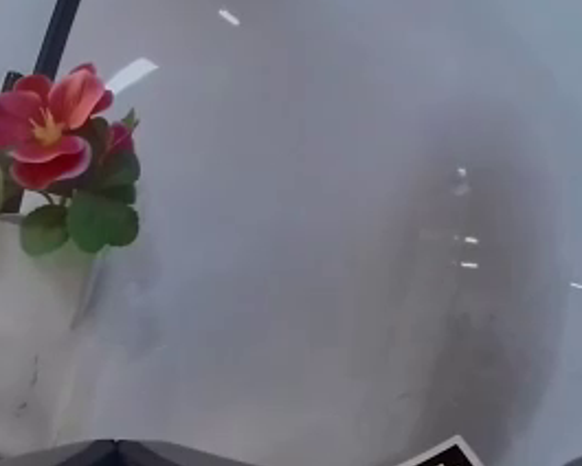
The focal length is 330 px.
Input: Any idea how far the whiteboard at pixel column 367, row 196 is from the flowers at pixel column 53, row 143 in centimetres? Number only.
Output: 23.1
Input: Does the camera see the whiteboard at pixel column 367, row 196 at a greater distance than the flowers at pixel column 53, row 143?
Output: Yes.
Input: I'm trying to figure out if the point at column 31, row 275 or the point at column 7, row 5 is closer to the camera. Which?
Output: point at column 31, row 275
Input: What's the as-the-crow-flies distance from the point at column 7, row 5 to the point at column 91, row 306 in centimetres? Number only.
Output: 43.1
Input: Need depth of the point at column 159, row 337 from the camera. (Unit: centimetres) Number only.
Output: 21.7
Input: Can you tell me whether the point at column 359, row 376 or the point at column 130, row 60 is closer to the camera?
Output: point at column 130, row 60
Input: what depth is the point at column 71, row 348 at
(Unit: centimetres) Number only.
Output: 14.5
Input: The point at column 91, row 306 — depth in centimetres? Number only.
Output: 20.1
